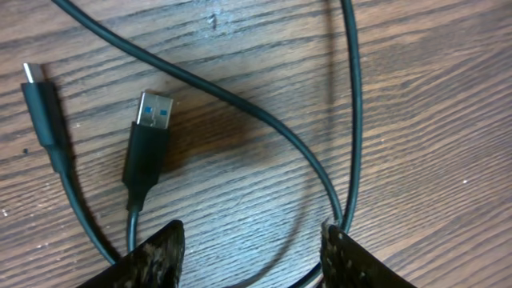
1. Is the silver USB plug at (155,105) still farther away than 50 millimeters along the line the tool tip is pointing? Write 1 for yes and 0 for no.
0
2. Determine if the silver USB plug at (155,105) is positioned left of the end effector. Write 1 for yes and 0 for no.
1
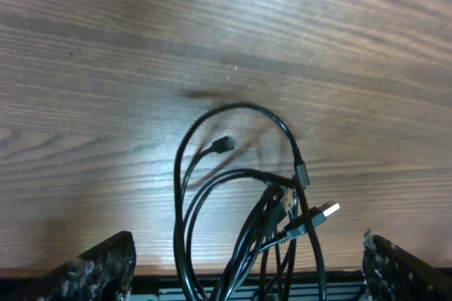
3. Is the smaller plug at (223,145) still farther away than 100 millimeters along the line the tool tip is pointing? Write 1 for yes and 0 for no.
1
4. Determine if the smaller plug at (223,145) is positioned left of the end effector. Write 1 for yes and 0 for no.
1
